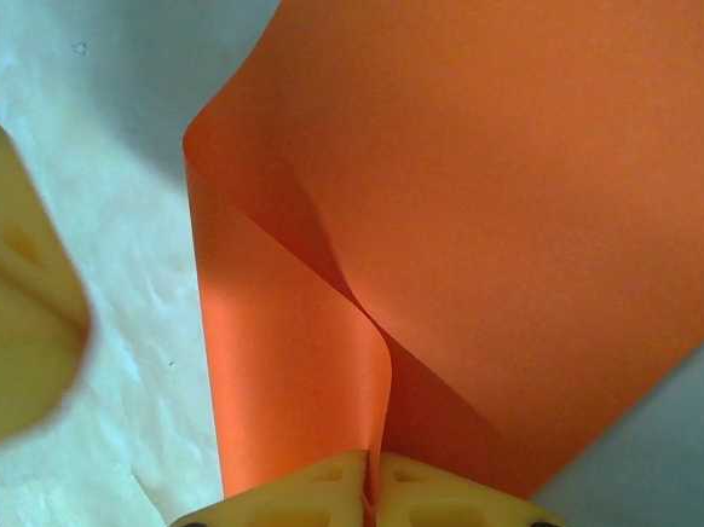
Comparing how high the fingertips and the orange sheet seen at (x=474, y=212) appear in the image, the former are lower.
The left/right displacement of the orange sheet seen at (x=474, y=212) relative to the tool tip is 1.7 centimetres right.
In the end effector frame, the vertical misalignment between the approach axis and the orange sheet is 5.0 centimetres up.
